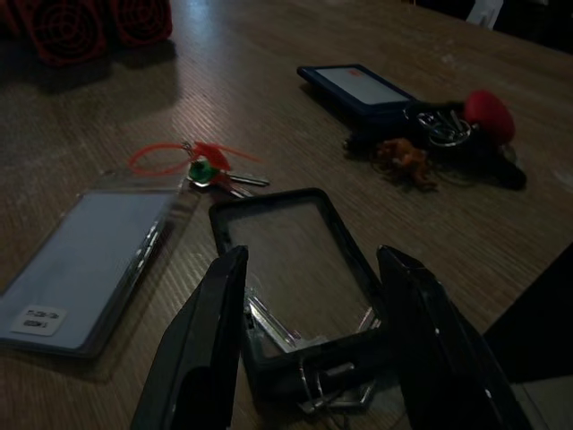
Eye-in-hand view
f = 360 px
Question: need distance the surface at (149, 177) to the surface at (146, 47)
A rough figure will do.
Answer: Approx. 8 inches.

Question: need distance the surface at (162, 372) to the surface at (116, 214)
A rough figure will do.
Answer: Approx. 6 inches.

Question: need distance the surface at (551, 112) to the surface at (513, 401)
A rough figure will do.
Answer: Approx. 12 inches.

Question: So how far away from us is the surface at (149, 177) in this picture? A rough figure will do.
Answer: Approx. 8 inches.

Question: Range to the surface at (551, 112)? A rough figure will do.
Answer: Approx. 11 inches.

